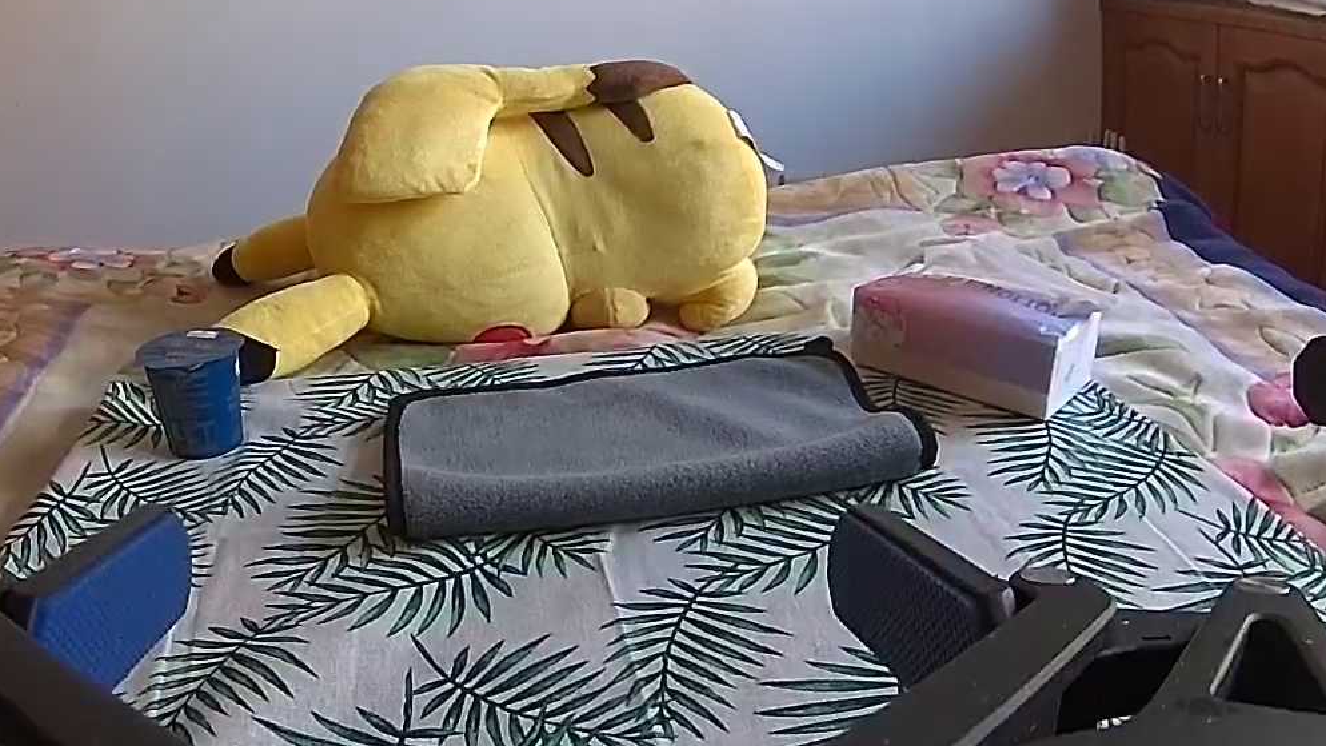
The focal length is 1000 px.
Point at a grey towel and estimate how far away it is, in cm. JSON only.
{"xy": [614, 446], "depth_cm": 53.7}
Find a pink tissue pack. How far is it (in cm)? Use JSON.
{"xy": [991, 344], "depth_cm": 55.2}
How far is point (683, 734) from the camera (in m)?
0.329
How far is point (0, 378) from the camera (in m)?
0.675
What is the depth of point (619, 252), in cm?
77.9
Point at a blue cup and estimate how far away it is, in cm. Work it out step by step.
Position in the image: (191, 368)
Opposite edges: (190, 330), (190, 457)
Size in the image = 457 - 330 = 127 px
Real size ≈ 7.6 cm
Distance = focal length * real size / size in the image = 1000 * 7.6 / 127 = 59.8 cm
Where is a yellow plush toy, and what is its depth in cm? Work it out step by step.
Position in the image: (480, 199)
Opposite edges: (473, 66), (500, 325)
Size in the image = sqrt((500 - 473)^2 + (325 - 66)^2) = 260 px
Real size ≈ 20.7 cm
Distance = focal length * real size / size in the image = 1000 * 20.7 / 260 = 79.6 cm
